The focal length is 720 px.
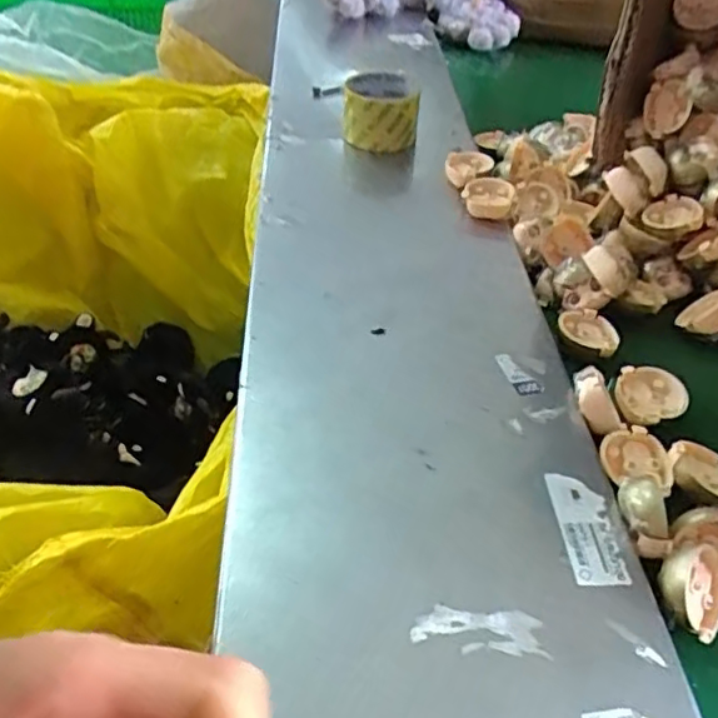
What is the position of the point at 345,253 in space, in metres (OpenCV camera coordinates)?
(-0.012, -0.094, 0.643)

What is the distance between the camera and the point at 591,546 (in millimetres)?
423

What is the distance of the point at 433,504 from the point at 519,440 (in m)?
0.08

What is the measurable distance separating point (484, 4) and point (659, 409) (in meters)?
0.75

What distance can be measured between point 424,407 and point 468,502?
3.41 inches

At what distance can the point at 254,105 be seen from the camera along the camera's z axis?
103.7 centimetres

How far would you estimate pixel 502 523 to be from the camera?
1.419 ft

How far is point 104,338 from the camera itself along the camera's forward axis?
3.052 ft

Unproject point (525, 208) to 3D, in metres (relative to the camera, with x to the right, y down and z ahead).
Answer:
(0.168, -0.151, 0.725)

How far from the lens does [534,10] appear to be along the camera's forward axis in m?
1.14

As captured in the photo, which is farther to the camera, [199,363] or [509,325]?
[199,363]

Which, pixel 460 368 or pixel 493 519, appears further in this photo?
pixel 460 368

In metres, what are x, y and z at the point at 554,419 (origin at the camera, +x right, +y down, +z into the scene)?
(0.135, 0.042, 0.498)

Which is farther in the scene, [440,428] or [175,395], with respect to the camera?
[175,395]

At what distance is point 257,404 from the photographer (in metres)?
0.51

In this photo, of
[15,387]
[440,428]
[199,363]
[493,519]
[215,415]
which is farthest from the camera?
[199,363]

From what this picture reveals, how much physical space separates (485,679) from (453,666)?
0.056ft

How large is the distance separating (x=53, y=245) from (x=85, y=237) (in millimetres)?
44

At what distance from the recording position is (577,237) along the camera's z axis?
63.3 centimetres

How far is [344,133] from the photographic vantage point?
81.4 centimetres

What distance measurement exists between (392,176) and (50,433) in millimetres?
463

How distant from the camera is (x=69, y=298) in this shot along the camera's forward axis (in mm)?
997

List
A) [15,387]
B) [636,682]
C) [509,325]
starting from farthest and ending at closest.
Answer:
[15,387] → [509,325] → [636,682]
